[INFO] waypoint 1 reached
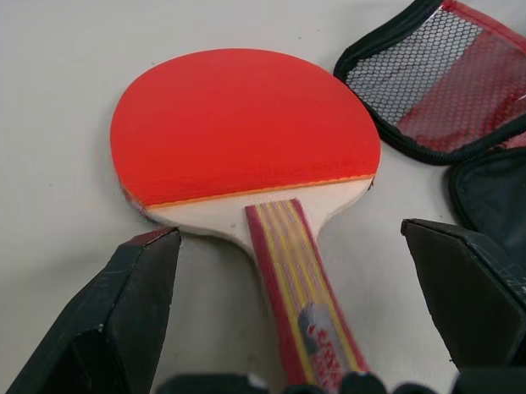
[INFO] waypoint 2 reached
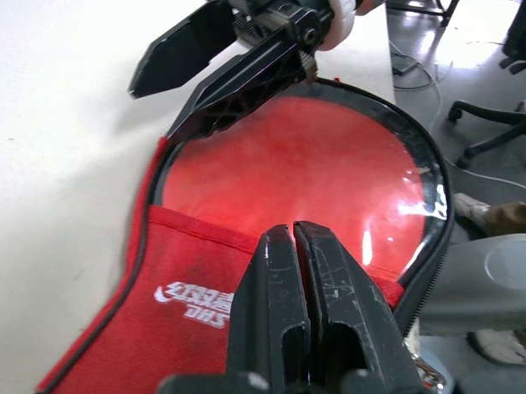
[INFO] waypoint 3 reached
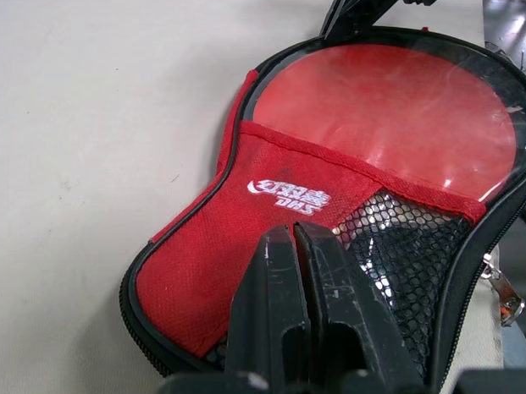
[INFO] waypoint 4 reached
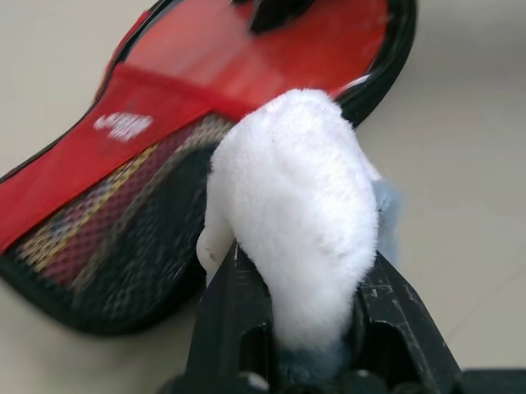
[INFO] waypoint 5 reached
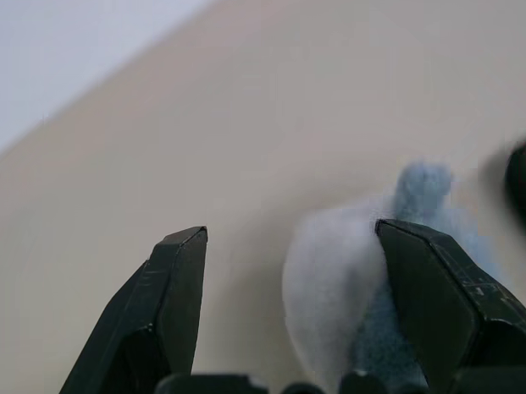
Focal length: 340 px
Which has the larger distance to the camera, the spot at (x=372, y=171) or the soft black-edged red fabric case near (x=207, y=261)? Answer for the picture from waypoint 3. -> the spot at (x=372, y=171)
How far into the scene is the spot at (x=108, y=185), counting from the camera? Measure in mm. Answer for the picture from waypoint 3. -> 169 mm
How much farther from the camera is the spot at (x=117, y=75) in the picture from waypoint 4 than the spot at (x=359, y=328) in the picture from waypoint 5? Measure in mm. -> 92 mm
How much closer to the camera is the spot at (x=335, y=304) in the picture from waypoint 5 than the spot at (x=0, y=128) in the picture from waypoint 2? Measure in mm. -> 114 mm
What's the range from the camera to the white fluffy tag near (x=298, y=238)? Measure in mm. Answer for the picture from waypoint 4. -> 62 mm
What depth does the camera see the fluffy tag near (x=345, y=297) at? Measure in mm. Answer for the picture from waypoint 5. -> 97 mm
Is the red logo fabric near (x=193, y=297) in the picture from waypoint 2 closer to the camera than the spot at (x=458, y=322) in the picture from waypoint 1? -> no
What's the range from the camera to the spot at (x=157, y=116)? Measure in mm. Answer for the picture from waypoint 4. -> 161 mm
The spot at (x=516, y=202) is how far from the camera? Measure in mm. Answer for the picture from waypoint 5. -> 153 mm
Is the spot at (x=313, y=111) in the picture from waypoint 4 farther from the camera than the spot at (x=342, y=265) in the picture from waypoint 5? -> no
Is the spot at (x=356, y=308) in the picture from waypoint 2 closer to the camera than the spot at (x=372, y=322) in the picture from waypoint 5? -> yes
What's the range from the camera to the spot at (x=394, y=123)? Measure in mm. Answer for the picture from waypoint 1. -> 199 mm
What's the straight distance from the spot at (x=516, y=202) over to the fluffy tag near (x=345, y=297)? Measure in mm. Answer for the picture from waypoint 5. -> 112 mm
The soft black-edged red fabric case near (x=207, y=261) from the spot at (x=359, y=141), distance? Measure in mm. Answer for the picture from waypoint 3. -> 97 mm
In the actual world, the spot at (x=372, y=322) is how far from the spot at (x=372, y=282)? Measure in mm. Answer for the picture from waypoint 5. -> 11 mm
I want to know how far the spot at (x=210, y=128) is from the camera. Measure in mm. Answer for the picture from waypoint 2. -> 170 mm
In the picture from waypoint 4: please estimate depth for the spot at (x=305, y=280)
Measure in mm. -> 60 mm
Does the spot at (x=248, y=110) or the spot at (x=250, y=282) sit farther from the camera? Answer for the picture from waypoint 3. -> the spot at (x=248, y=110)
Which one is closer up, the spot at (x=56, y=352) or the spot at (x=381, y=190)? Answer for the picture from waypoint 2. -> the spot at (x=56, y=352)
